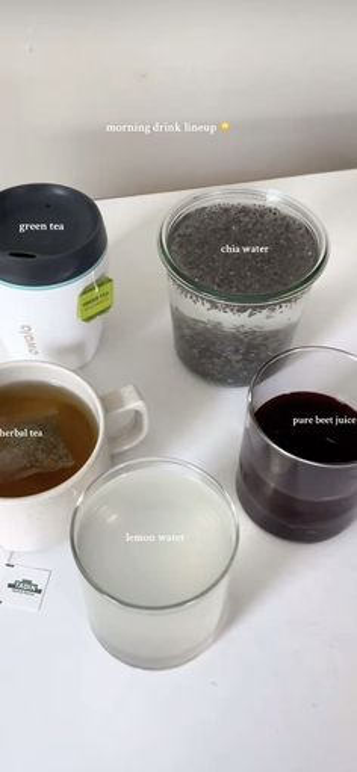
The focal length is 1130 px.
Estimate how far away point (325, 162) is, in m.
0.96
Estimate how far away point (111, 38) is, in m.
0.81
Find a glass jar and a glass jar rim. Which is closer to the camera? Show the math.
Glass jar: at (242, 314), depth ≈ 68.5 cm
Glass jar rim: at (247, 198), depth ≈ 75.4 cm
Compare the depths: 68.5 < 75.4
Closer to the camera: glass jar
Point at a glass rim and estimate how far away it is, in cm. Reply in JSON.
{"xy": [150, 464], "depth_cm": 64.2}
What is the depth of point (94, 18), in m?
0.80
